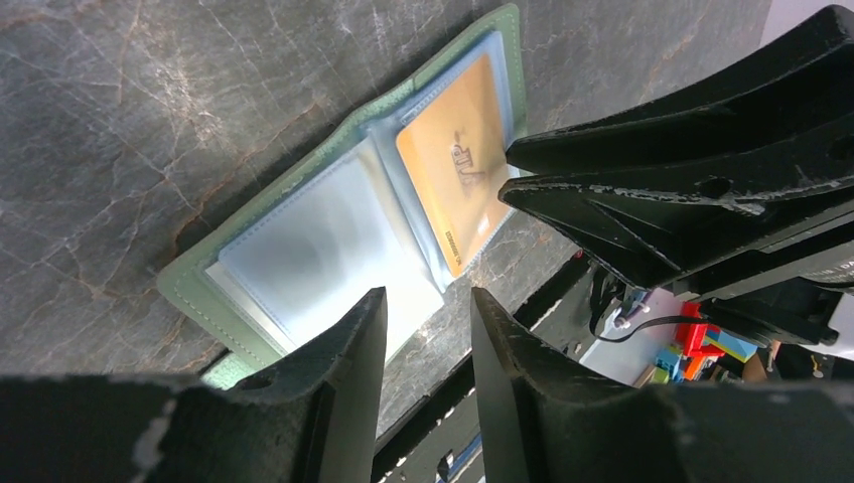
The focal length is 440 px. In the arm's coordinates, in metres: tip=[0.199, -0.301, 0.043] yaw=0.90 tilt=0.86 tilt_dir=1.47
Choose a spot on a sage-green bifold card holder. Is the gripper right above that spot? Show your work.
Sage-green bifold card holder: at (244, 292)
Where the gripper would land: (373, 265)
Gap right in the image ≈ -0.049 m
Gap up in the image ≈ 0.009 m (as if seen from straight overhead; perspective puts the point's pixel below the landing spot)
Image right, in the arm's axes = (cos(yaw), sin(yaw)) = (cos(0.90), sin(0.90)) = (0.622, 0.783)
Image up, in the arm's axes = (-sin(yaw), cos(yaw)) = (-0.783, 0.622)
Move = gap right × image right + gap up × image up = -0.049 × (0.622, 0.783) + 0.009 × (-0.783, 0.622) = (-0.038, -0.033) m
New position = tip + move = (0.199, -0.301) + (-0.038, -0.033) = (0.161, -0.334) m
Length of the move = √((-0.038)² + (-0.033)²) = 0.050 m
Lined up (within 0.02 m)? 0.050 ≥ 0.02, so no
